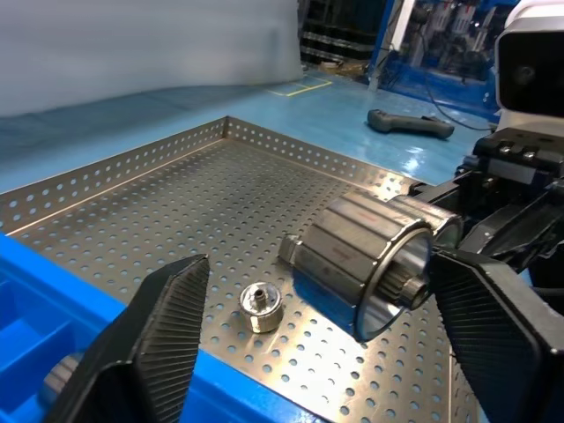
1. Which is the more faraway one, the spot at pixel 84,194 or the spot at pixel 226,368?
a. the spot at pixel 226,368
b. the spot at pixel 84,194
b
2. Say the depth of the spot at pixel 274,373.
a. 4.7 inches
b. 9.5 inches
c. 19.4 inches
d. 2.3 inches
b
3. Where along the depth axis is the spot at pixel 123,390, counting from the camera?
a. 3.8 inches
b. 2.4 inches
b
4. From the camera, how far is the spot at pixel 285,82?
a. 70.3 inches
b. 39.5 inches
b
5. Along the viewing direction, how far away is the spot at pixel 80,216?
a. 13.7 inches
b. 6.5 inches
a
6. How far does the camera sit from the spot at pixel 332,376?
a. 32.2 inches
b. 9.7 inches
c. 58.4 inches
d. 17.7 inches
b
